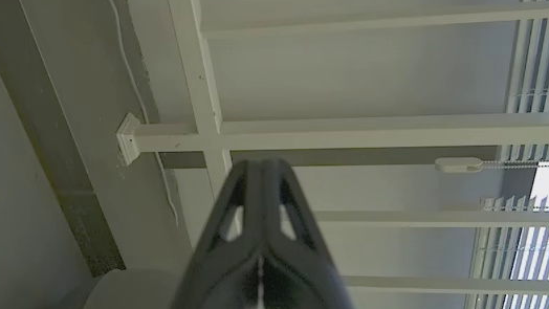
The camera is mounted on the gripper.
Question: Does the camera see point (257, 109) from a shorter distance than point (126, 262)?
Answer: no

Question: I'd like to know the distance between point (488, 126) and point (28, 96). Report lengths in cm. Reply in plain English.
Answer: Roughly 69.4 centimeters in a straight line.

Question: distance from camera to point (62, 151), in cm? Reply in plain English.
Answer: Its depth is about 74.8 centimeters.

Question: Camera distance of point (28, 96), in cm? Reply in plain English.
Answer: 69.3 centimeters from the camera.

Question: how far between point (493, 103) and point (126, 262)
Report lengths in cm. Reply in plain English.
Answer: Roughly 78.5 centimeters.

